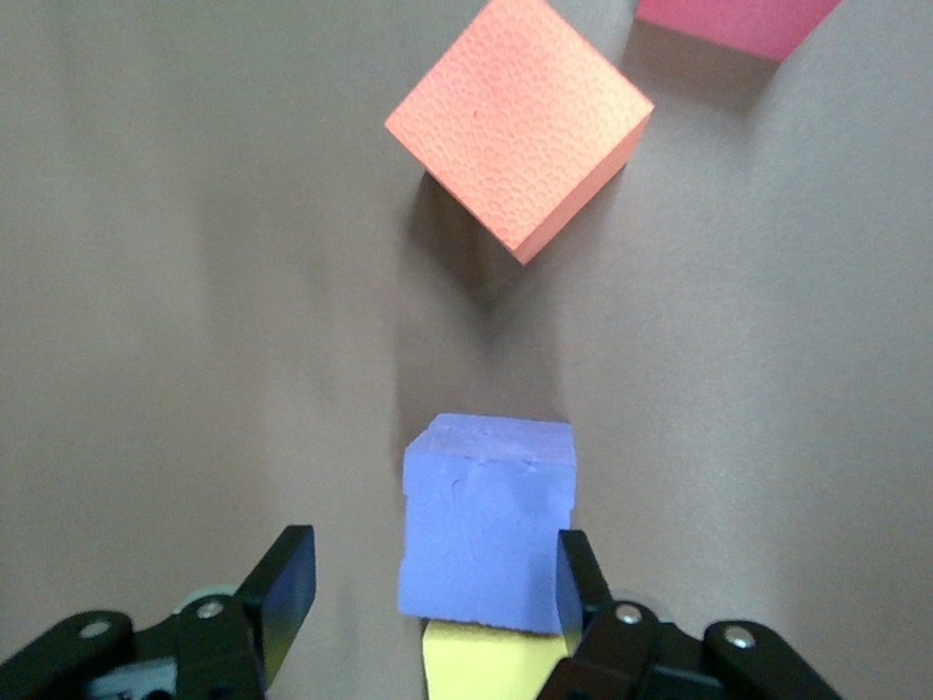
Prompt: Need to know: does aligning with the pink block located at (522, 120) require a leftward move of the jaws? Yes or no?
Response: No

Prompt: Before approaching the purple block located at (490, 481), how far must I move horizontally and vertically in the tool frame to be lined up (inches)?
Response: You'd move 0.7 in right and 0.8 in up.

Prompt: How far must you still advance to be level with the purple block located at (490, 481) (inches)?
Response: Around 0.7 in to go.

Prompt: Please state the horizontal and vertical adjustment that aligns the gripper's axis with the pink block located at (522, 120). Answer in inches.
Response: It's 1.0 in right and 5.2 in up in the gripper's frame.

